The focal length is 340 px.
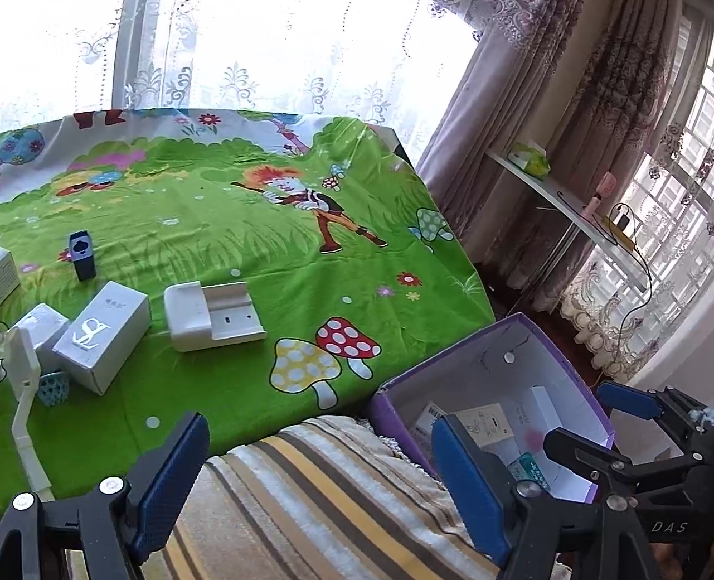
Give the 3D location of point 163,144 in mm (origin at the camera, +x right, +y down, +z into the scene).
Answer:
(-333, -270, 502)

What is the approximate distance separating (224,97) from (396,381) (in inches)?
27.11

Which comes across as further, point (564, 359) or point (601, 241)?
point (601, 241)

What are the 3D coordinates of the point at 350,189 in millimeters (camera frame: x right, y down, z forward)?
(-9, -169, 560)

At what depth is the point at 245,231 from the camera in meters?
0.399

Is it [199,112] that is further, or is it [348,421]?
[199,112]

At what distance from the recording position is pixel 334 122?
2.075ft

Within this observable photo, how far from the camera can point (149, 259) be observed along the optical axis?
0.313 meters

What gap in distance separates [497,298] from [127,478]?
189.3cm

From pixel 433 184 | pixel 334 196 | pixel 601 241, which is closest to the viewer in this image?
pixel 334 196

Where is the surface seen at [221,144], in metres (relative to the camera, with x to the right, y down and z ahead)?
(-0.248, -0.282, 0.575)

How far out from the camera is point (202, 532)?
118mm

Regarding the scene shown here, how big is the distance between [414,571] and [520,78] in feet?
3.930

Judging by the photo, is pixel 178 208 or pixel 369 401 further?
pixel 178 208

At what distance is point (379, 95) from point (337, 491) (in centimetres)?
98.8

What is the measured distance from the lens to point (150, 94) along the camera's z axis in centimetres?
52.8

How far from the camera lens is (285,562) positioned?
0.365ft

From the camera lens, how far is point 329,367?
11.55 inches

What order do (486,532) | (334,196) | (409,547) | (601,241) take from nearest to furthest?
(486,532)
(409,547)
(334,196)
(601,241)

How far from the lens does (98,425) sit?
0.178 meters

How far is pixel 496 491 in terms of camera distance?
7.0cm

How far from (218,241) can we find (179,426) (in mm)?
313
